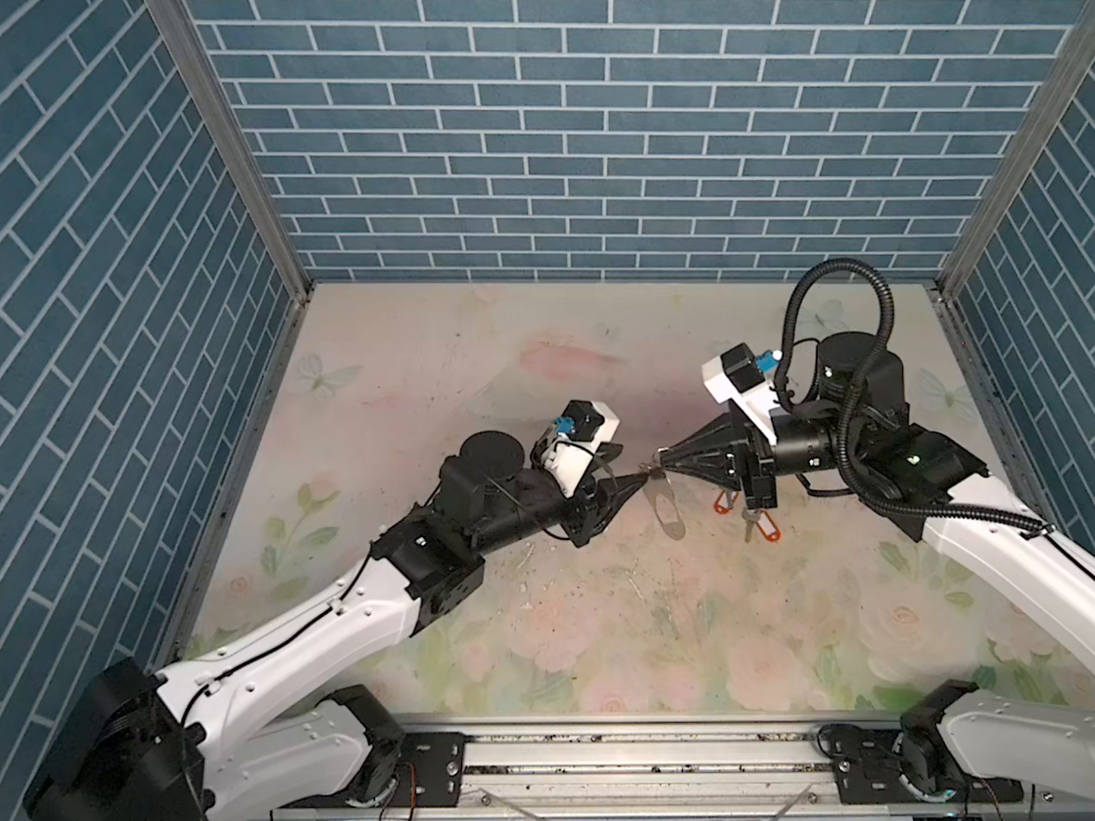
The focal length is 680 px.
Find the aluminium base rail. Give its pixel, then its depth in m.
(776, 763), 0.769 m
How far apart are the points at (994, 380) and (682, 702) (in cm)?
76.5
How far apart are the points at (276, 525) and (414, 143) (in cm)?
58.9
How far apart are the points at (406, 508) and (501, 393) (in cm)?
23.2
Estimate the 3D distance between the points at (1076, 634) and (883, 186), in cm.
80.2
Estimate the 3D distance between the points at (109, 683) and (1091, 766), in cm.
66.5
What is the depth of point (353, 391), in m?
1.089
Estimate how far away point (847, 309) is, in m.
1.211
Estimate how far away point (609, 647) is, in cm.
84.2
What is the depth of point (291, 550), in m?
0.916
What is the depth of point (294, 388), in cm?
109.8
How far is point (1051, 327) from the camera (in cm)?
100.6
